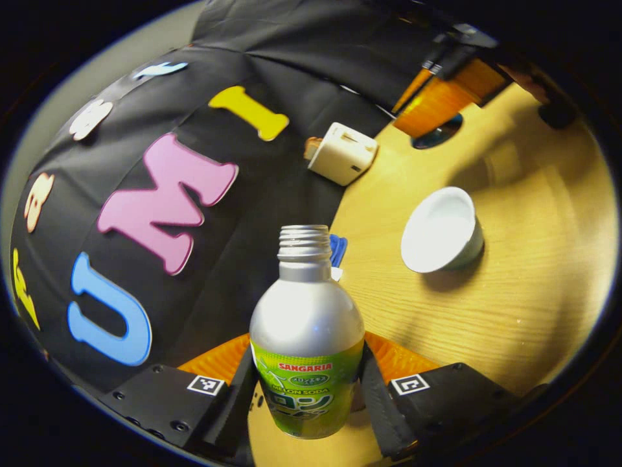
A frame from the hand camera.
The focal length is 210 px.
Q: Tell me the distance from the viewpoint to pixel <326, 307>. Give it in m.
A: 0.089 m.
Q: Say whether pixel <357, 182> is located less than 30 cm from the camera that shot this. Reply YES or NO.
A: NO.
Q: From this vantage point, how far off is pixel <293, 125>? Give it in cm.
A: 61.1 cm.
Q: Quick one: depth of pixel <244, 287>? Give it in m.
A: 0.485 m.
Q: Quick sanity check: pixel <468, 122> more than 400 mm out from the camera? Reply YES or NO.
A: NO.
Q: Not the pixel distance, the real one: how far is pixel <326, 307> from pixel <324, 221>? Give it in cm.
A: 53.7 cm.
